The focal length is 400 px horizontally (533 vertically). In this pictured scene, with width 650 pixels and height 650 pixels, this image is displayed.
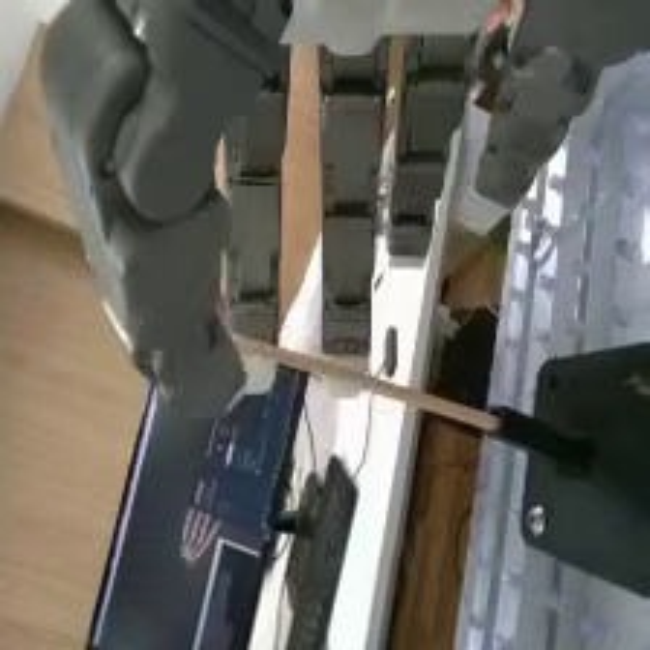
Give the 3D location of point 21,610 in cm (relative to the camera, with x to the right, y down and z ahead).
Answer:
(-167.4, 118.0, 215.6)

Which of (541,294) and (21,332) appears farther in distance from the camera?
(21,332)

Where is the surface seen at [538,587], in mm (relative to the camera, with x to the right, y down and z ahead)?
(107, 102, 201)

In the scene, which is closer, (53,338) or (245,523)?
(245,523)

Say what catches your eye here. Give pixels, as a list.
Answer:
- slim light-brown wooden chopstick (422, 401)

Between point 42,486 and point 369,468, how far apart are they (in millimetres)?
2410

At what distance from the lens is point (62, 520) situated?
7.354 feet

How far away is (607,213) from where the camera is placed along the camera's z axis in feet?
0.699

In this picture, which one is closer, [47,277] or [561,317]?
[561,317]

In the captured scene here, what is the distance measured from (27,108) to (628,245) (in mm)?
3005

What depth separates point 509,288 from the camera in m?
0.275

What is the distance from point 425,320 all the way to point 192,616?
0.672m

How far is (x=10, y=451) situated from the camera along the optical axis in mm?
2234

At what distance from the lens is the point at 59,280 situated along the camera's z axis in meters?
2.392

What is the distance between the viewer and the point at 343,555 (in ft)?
2.073

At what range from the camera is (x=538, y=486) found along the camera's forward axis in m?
0.194

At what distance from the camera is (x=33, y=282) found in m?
2.360

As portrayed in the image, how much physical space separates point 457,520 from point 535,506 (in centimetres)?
152.2
